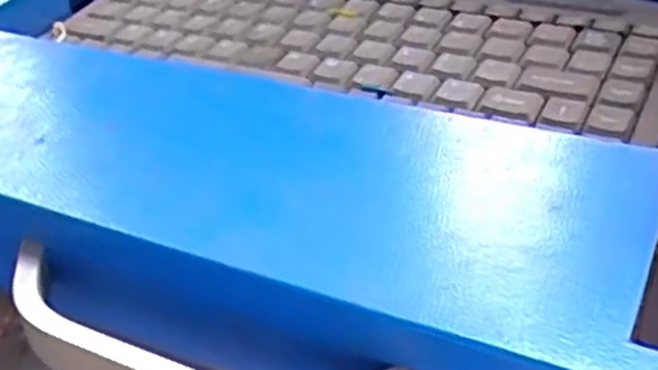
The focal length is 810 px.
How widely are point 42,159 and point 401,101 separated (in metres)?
0.139

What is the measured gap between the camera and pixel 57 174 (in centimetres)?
26.3

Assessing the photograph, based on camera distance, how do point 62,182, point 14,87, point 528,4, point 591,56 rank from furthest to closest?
point 528,4
point 591,56
point 14,87
point 62,182

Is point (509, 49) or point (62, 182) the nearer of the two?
point (62, 182)

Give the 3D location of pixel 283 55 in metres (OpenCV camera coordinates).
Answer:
(-0.020, -0.058, 0.364)

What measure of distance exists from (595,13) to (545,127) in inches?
3.76

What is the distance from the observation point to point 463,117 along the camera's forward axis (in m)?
0.310

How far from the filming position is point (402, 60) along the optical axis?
1.155 ft

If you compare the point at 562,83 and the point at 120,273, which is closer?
the point at 120,273

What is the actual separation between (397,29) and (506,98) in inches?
2.90

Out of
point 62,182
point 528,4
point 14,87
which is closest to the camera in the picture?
point 62,182

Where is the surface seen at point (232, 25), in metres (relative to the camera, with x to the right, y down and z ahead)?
(-0.047, -0.078, 0.393)

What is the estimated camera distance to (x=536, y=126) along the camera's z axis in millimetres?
304

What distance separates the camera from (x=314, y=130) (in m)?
0.302

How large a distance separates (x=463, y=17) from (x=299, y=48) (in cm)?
7.8

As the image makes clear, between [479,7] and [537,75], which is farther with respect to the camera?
[479,7]

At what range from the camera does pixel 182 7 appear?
0.415 m

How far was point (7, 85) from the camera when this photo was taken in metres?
0.312

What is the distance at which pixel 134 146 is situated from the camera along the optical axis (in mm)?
281

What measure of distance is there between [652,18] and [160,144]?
223 mm

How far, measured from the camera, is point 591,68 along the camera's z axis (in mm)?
334

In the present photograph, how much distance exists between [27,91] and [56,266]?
0.267 feet

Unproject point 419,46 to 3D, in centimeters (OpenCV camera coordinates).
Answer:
(4.0, -6.2, 36.1)
